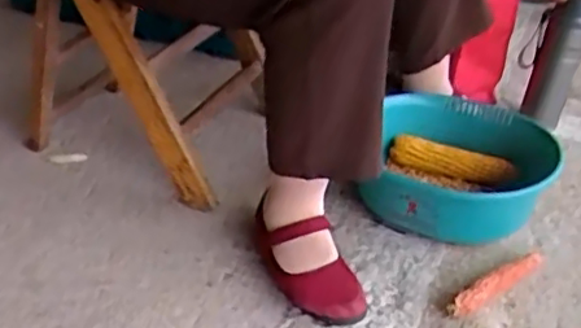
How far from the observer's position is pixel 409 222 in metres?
1.108

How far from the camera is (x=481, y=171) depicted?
1225 millimetres

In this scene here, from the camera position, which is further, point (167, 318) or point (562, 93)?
point (562, 93)

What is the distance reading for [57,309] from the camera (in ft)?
3.109

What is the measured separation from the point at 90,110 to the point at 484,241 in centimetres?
68.8

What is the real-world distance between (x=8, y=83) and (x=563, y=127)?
109.3 cm

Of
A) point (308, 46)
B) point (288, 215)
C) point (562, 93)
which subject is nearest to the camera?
point (308, 46)

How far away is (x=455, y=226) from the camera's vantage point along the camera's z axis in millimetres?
1077

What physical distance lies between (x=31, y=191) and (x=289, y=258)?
1.478 ft

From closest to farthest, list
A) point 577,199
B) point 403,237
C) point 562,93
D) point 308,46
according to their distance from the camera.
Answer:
point 308,46, point 403,237, point 577,199, point 562,93

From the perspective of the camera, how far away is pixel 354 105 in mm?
942

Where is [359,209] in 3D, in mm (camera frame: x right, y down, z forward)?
(108, 70, 1170)

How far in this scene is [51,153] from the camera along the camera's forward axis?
4.113 ft

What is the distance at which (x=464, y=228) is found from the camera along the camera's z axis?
1080 mm

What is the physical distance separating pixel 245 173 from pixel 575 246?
0.546m

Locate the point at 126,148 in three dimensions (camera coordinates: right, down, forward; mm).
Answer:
(-265, -25, 1228)

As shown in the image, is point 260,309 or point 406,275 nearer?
point 260,309

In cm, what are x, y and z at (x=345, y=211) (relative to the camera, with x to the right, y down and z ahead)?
(8.6, 7.5, 118.1)

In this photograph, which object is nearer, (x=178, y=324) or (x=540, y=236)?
(x=178, y=324)

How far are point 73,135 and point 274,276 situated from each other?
47.9 centimetres

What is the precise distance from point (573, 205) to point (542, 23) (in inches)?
16.55

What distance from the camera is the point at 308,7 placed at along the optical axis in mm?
858

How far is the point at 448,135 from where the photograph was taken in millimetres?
1261
